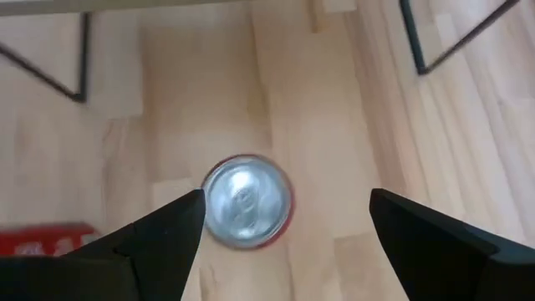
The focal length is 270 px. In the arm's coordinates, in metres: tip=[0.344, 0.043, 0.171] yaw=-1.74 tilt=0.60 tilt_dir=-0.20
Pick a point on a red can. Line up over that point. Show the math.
Red can: pixel (247, 201)
Going straight down, the gripper lands at: (271, 210)
Error right in the image: about -0.026 m
Error up in the image: about 0.010 m
Image right, in the arm's axes = (cos(yaw), sin(yaw)) = (cos(-1.74), sin(-1.74)) = (-0.168, -0.986)
Image up, in the arm's axes = (-sin(yaw), cos(yaw)) = (0.986, -0.168)
Move = error right * image right + error up * image up = -0.026 * (-0.168, -0.986) + 0.010 * (0.986, -0.168) = (0.014, 0.024) m
New position = tip + move = (0.344, 0.043) + (0.014, 0.024) = (0.358, 0.067) m
Length of the move = sqrt(0.014^2 + 0.024^2) = 0.028 m
Already lined up (within 0.02 m)? 0.028 >= 0.02, so no
